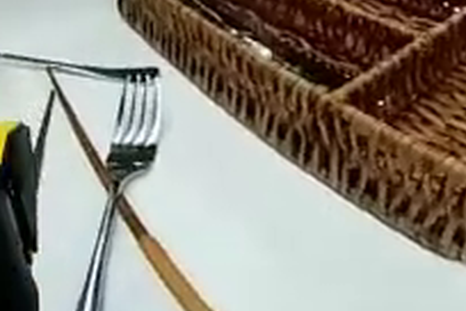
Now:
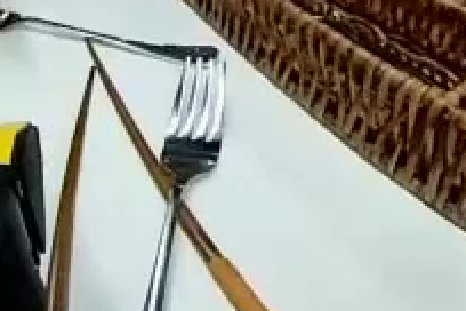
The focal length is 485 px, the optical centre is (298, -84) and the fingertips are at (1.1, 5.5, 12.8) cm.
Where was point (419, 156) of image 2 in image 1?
[320, 147]
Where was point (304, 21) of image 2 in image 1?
[219, 37]
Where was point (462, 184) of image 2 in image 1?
[356, 169]
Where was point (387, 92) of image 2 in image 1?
[284, 93]
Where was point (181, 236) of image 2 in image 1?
[119, 222]
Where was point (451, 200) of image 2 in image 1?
[351, 185]
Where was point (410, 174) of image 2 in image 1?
[316, 164]
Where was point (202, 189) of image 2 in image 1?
[139, 184]
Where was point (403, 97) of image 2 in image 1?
[296, 95]
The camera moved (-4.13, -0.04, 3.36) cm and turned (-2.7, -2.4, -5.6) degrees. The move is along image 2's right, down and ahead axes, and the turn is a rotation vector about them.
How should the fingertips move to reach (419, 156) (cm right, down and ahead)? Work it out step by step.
Match in image 1: (320, 147)
Lens distortion: too large to triangulate
Depth ≈ 17.7 cm
Right of the camera ≈ 4.9 cm
Down from the camera ≈ 9.8 cm
Offset = (right, down, depth) − fingertips = (4.9, 9.8, 17.7) − (1.1, 5.5, 12.8) = (3.8, 4.3, 4.9) cm
Is that point where the fingertips would close? no
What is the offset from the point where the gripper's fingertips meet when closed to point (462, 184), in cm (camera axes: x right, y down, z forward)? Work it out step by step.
Match in image 1: (356, 169)
Lens distortion: too large to triangulate
Depth ≈ 16.0 cm
Right of the camera ≈ 6.4 cm
Down from the camera ≈ 10.4 cm
Offset = (right, down, depth) − fingertips = (6.4, 10.4, 16.0) − (1.1, 5.5, 12.8) = (5.3, 4.9, 3.2) cm
Is that point where the fingertips would close? no
